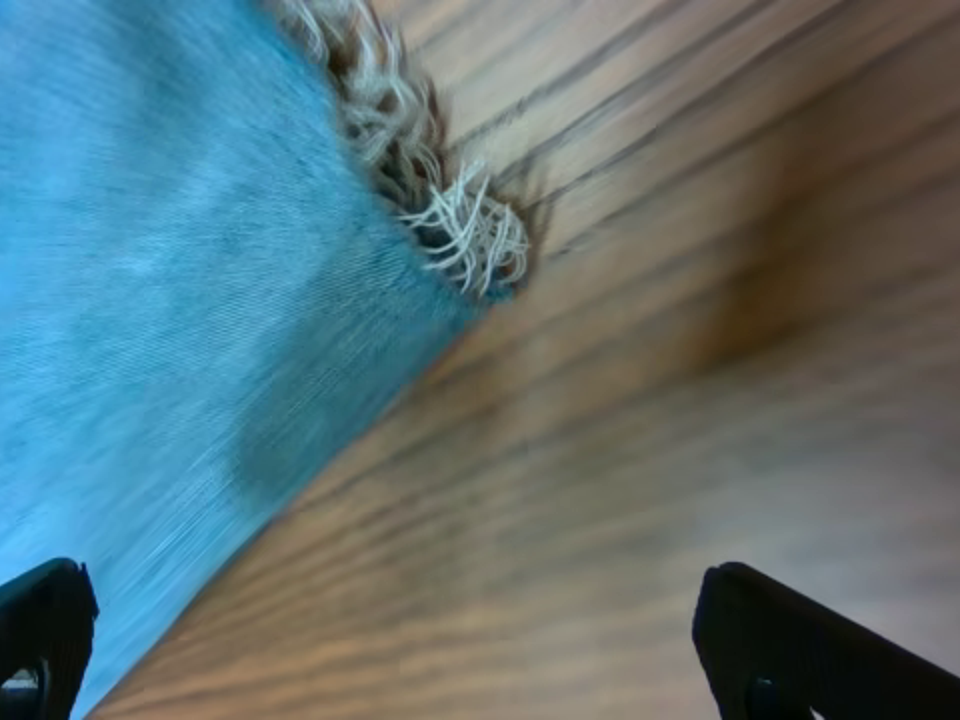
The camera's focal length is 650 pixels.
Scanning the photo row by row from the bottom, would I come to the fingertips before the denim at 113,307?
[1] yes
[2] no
1
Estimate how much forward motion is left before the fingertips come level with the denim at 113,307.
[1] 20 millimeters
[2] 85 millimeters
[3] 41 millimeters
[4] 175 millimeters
2
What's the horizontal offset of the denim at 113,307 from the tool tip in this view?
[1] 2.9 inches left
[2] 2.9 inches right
1
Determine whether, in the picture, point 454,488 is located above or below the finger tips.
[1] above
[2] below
1
